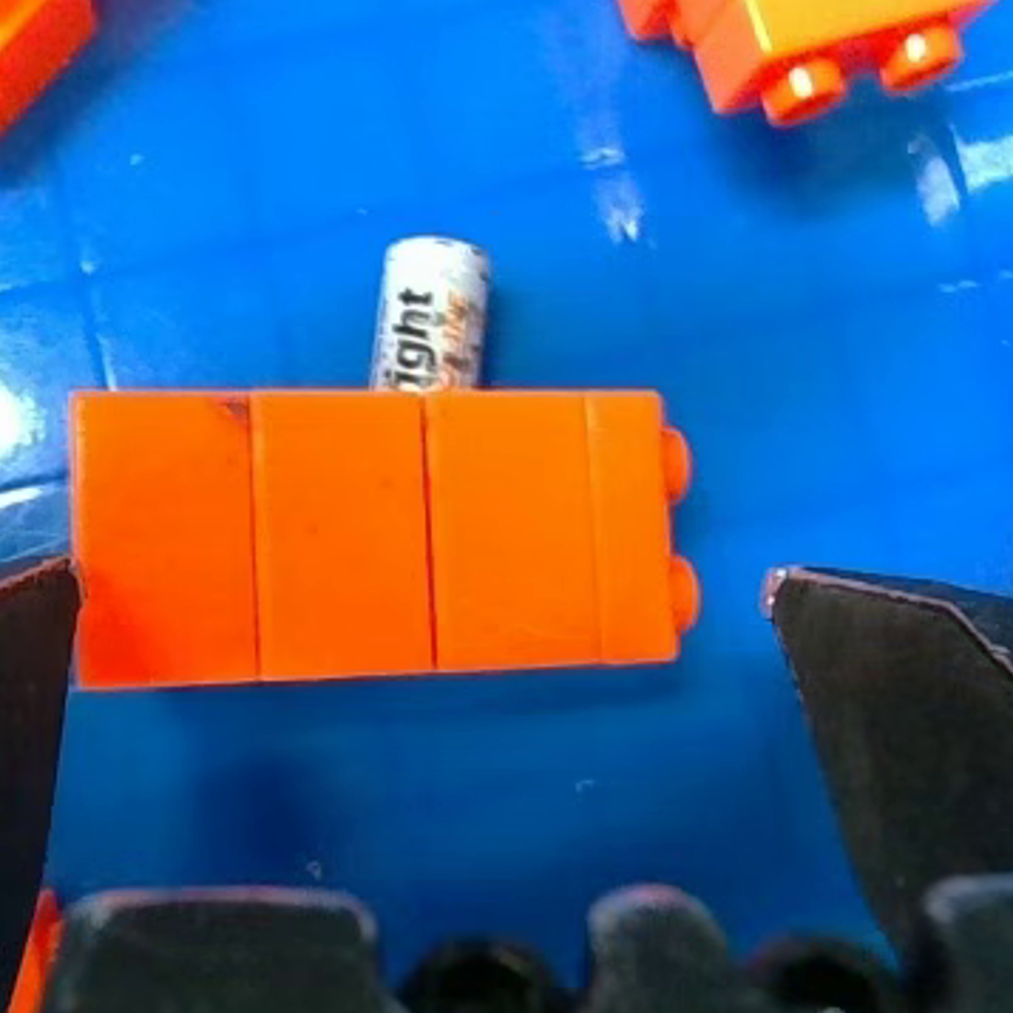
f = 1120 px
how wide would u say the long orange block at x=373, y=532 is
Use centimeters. 1.7
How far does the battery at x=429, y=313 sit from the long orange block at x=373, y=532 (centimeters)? 3.2
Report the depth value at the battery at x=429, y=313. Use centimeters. 13.1
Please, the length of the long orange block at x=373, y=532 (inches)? 1.2
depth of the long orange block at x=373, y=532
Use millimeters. 115
